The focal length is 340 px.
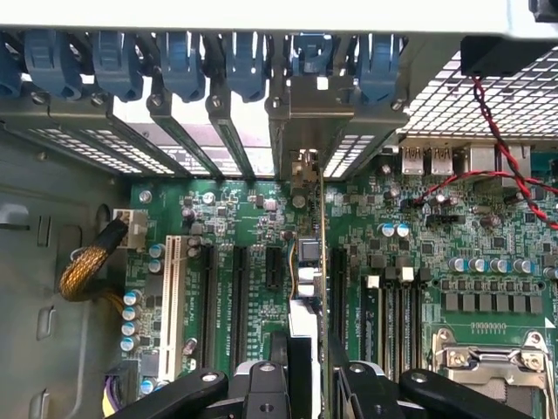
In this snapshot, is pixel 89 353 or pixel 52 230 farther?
pixel 89 353

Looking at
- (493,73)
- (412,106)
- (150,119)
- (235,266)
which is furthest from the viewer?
(235,266)

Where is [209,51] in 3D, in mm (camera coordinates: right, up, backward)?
(-22, 52, -110)

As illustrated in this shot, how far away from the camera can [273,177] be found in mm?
220

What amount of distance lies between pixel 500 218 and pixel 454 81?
12.0 centimetres

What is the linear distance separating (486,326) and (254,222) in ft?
0.528

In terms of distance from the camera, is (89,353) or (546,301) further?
(546,301)

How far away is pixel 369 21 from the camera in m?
0.075

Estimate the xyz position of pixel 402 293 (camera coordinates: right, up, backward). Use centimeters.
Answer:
(7.8, -5.0, -21.4)

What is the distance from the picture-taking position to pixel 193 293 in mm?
218

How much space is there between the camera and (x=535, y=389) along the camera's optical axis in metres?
0.207

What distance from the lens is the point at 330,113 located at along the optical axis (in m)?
0.115

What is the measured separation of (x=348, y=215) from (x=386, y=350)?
88 mm

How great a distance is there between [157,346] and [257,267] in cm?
8.0

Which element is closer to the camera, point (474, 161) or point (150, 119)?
point (150, 119)

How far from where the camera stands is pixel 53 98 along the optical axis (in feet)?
0.380

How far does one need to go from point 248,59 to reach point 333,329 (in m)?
0.166

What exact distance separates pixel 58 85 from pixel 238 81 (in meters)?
0.057

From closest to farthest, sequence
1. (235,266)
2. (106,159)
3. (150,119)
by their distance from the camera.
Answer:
(150,119), (106,159), (235,266)

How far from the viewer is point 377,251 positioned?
0.220 m

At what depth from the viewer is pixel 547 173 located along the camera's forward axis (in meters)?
0.219

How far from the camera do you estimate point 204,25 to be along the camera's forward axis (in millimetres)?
76

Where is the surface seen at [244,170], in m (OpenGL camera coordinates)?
(-0.020, 0.025, -0.203)
